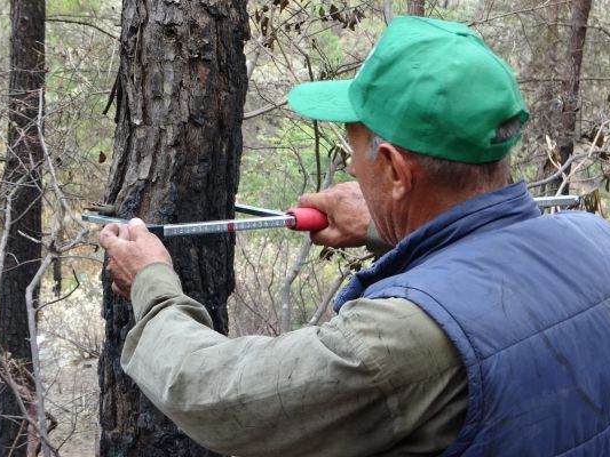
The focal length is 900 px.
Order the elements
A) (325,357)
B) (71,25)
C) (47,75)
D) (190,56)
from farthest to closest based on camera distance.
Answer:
(71,25)
(47,75)
(190,56)
(325,357)

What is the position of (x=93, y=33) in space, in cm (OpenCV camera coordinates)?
(-299, -275, 1266)

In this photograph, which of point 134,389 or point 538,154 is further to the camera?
point 538,154

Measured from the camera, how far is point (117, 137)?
2.91 meters

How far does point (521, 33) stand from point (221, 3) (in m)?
11.5

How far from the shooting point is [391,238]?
1787 mm

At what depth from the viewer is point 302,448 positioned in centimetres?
155

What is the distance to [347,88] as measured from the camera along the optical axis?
1.92 m

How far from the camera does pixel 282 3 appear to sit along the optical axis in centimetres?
724

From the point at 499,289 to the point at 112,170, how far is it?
1.69 meters

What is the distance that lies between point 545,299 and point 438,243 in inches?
8.4

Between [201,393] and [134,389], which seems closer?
[201,393]

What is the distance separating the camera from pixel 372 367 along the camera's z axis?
142 centimetres

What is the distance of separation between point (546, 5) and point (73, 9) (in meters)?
6.55

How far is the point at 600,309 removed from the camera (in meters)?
1.61

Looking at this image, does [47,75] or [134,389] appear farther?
[47,75]

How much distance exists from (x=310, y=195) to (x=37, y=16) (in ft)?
26.4

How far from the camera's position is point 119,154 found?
288 cm

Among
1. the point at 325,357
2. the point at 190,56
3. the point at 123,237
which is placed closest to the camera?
the point at 325,357

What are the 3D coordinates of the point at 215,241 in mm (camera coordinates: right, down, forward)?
(-292, 43, 2937)

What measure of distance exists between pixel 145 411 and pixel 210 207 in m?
0.68

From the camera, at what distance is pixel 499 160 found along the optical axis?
167 centimetres

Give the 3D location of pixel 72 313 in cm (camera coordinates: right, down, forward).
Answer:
(-359, 132, 1388)
